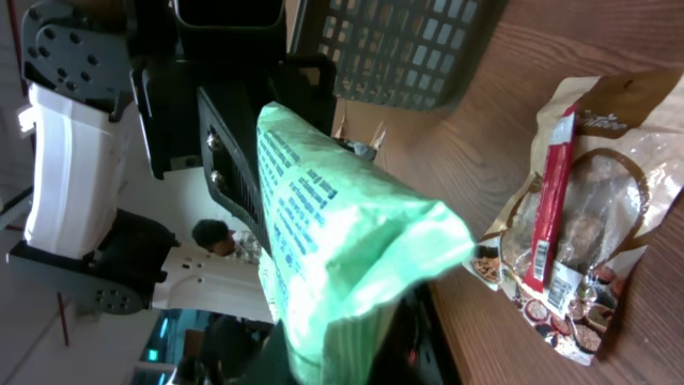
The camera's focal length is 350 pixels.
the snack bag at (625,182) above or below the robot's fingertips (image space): Above.
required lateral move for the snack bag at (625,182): Right.
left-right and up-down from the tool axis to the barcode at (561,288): Right by 0.17 meters, down by 0.11 meters.
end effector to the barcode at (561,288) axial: 0.14 meters.
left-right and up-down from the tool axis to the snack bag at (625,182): Right by 0.21 meters, down by 0.03 meters.
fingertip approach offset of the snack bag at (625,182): 0.16 meters.
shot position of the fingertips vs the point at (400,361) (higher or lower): Higher.
